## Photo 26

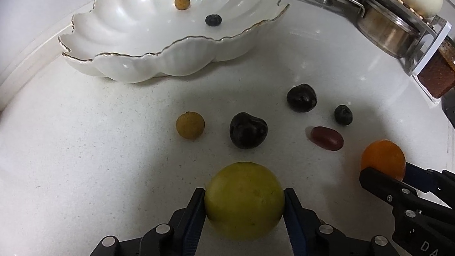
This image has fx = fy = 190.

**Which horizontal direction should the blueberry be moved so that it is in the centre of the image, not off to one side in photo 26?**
left

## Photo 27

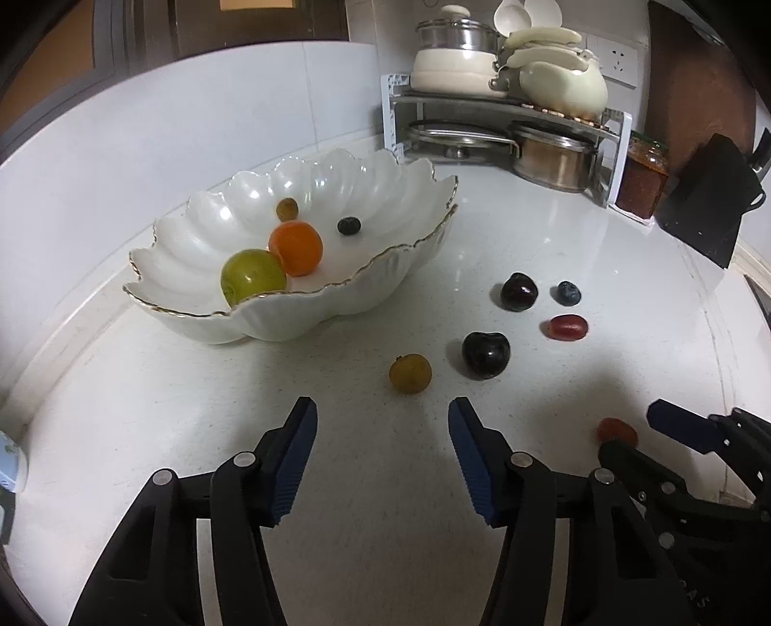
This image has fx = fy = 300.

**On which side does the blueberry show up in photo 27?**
right

